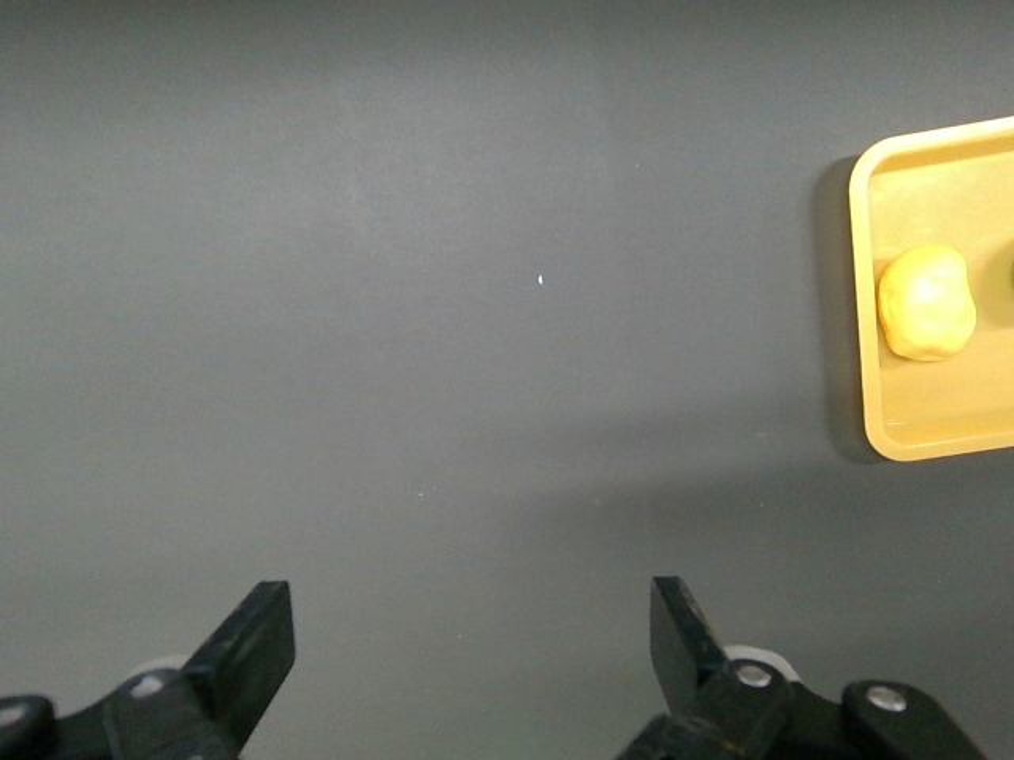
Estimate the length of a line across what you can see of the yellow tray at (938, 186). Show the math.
Physical size ≈ 26.0 cm
Edge pixels: (931, 132), (931, 456)
Apparent size = 456 - 132 = 324 px
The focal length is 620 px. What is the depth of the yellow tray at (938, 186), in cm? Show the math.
Distance from the camera = focal length * physical size / apparent size = 620 * 26.0 / 324 = 49.8 cm
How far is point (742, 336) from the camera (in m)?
0.523
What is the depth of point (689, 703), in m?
0.105
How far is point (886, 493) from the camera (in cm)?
54.2
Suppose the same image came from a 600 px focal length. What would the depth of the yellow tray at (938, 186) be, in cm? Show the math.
Distance from the camera = focal length * physical size / apparent size = 600 * 26.0 / 324 = 48.1 cm
